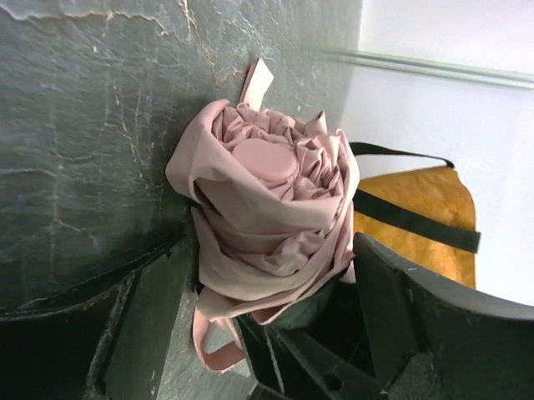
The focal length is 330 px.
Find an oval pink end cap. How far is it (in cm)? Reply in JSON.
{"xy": [269, 162], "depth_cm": 11.5}
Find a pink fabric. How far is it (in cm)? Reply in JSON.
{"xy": [273, 220], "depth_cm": 11.1}
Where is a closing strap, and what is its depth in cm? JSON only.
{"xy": [371, 206], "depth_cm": 47.1}
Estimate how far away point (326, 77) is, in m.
0.432
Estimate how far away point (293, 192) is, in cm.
11.5
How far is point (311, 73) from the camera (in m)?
0.336
